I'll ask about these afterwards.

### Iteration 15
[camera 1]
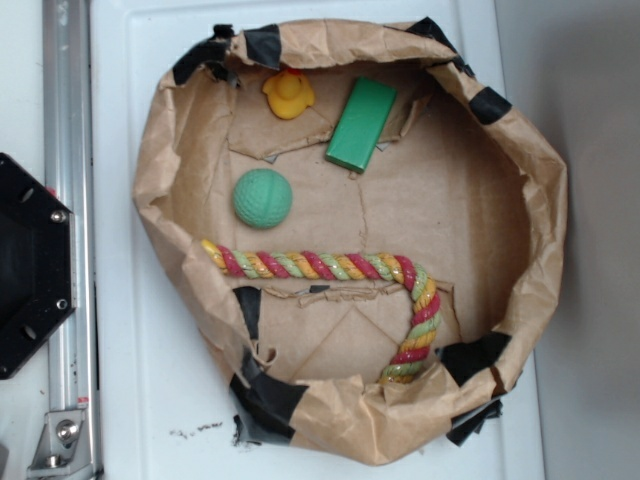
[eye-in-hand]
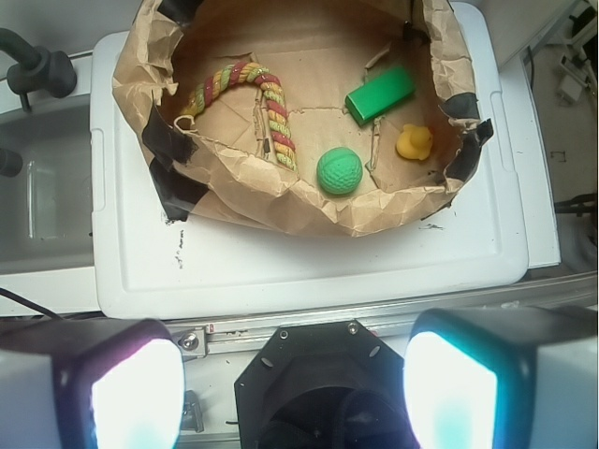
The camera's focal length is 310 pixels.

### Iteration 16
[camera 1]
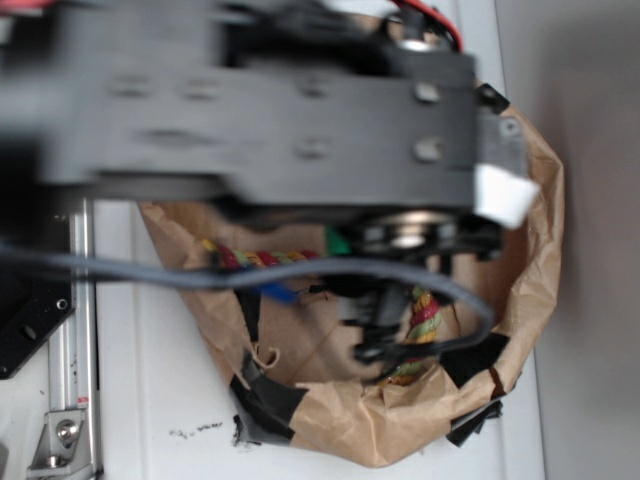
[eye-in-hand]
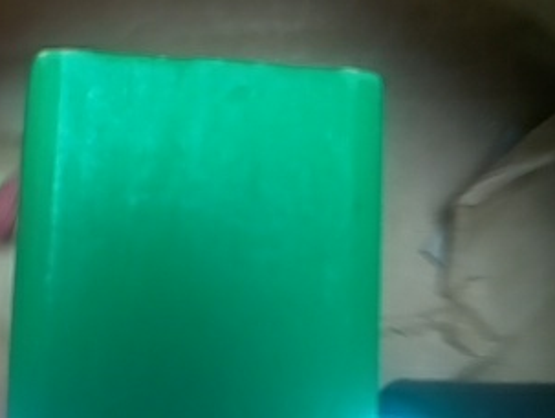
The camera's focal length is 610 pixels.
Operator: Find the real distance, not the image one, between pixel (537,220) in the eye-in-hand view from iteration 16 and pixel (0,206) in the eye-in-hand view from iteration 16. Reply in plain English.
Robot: The actual distance between pixel (537,220) in the eye-in-hand view from iteration 16 and pixel (0,206) in the eye-in-hand view from iteration 16 is close to 15.9 centimeters.
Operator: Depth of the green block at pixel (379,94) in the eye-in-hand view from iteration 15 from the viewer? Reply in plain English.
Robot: The picture puts the green block at pixel (379,94) in the eye-in-hand view from iteration 15 at a depth of 28.5 centimeters.
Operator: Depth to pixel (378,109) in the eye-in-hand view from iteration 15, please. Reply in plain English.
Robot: In camera coordinates, pixel (378,109) in the eye-in-hand view from iteration 15 has a depth of 28.3 centimeters.
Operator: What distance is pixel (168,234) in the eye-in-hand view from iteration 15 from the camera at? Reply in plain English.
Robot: Pixel (168,234) in the eye-in-hand view from iteration 15 is at a depth of 29.5 centimeters.
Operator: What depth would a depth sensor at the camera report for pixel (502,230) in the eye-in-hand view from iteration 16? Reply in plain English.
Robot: Looking through the camera, pixel (502,230) in the eye-in-hand view from iteration 16 is about 19.5 centimeters away.
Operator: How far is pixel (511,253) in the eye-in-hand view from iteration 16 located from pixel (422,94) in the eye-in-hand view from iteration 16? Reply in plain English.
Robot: The vector from pixel (511,253) in the eye-in-hand view from iteration 16 to pixel (422,94) in the eye-in-hand view from iteration 16 has a length of 5.5 centimeters.
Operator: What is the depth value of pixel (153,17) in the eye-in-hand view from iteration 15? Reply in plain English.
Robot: The distance between the lens and pixel (153,17) in the eye-in-hand view from iteration 15 is 20.2 centimeters.
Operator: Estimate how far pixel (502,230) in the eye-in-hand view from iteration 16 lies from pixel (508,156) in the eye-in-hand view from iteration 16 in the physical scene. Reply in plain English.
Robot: Straight-line distance, pixel (508,156) in the eye-in-hand view from iteration 16 to pixel (502,230) in the eye-in-hand view from iteration 16: 2.3 centimeters.
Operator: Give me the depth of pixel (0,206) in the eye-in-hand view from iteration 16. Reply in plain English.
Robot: Measured from the camera, pixel (0,206) in the eye-in-hand view from iteration 16 is 16.0 centimeters away.
